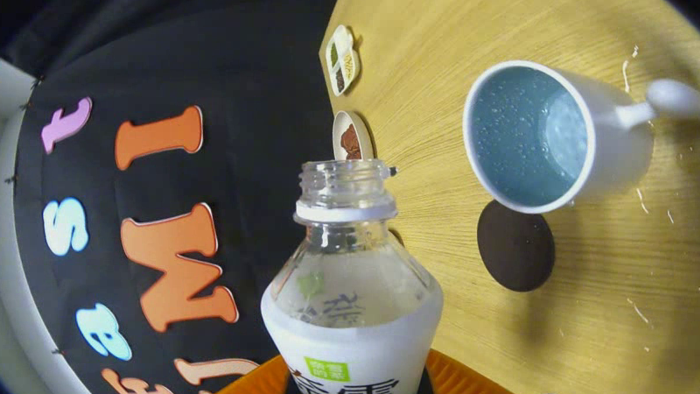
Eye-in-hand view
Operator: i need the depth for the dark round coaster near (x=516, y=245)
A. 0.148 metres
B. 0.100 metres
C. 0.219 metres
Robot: C
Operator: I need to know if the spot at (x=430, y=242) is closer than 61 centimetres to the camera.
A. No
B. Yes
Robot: B
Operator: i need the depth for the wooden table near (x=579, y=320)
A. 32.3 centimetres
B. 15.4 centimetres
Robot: B
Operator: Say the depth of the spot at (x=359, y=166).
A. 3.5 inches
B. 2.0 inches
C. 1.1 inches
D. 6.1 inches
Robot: A
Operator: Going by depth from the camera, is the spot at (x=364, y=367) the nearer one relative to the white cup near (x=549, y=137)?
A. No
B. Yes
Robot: B
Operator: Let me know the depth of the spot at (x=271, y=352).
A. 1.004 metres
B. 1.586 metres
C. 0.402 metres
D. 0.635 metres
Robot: D
